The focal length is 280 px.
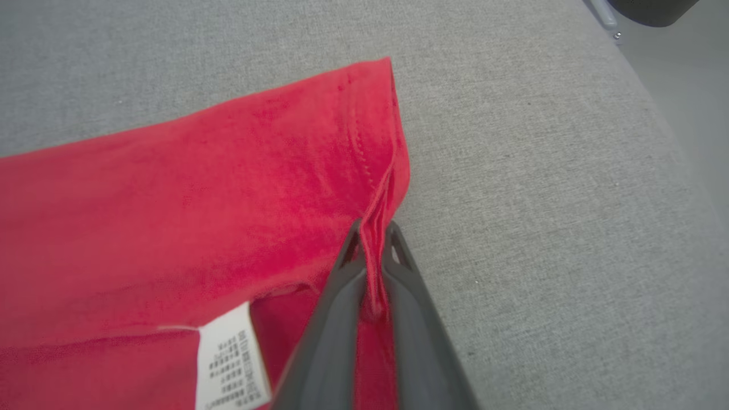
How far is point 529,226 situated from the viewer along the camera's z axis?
14.0cm

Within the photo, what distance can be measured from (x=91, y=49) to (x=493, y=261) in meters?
0.26

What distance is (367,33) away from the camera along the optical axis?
176mm

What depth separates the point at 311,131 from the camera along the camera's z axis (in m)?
0.14

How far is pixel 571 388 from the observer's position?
0.12 metres

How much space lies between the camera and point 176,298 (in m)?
0.12

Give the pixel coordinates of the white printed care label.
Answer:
(231, 359)

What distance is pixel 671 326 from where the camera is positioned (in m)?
0.13

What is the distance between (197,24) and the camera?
0.17m

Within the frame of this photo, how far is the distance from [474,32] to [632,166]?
125mm

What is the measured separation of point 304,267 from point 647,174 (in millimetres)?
195

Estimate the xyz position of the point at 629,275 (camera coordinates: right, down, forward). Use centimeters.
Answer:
(13.2, 3.6, 13.5)

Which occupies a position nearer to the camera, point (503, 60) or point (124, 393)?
point (124, 393)

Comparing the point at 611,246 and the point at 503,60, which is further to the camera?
the point at 503,60

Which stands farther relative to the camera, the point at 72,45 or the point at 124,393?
the point at 72,45

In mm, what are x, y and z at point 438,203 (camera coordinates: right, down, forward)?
(37, 0, 141)

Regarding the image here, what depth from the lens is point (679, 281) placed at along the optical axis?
136mm

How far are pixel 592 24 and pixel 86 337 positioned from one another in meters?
0.35
